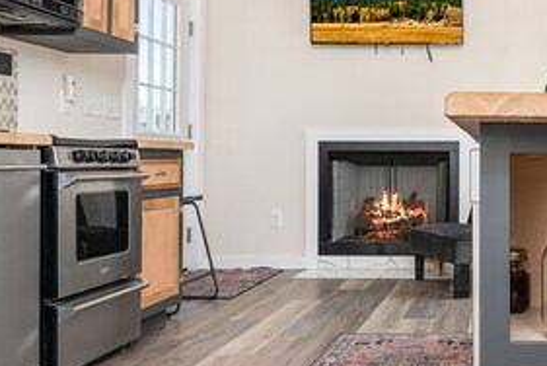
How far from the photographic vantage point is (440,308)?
5085 millimetres

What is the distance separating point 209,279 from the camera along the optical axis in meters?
6.37

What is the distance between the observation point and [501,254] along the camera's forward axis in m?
1.46

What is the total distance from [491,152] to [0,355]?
2.01 metres

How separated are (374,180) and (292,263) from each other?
2.88ft

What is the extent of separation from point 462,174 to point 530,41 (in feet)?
3.52

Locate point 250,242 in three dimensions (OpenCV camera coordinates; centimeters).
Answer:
(-17, 45, 702)

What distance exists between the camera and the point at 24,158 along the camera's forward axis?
3.12m

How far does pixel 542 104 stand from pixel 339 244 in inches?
217

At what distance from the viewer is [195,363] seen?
12.2 feet

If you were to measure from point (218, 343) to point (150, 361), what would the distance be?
0.42m

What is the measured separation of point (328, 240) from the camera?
6.88 metres

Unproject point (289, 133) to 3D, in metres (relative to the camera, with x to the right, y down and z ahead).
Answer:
(0.12, -0.37, 6.95)

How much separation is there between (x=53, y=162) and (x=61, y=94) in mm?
1494

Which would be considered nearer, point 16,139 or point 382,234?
point 16,139

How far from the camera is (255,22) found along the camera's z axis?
700 cm

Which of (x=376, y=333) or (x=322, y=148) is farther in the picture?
(x=322, y=148)

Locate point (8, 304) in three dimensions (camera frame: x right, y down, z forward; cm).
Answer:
(-83, 39, 301)

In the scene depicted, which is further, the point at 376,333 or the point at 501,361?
the point at 376,333

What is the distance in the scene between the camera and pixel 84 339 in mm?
3460

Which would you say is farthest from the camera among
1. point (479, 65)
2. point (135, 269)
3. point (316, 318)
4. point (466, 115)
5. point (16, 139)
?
point (479, 65)

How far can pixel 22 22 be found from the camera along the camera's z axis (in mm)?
3903

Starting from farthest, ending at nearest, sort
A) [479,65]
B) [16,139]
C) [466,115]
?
1. [479,65]
2. [16,139]
3. [466,115]
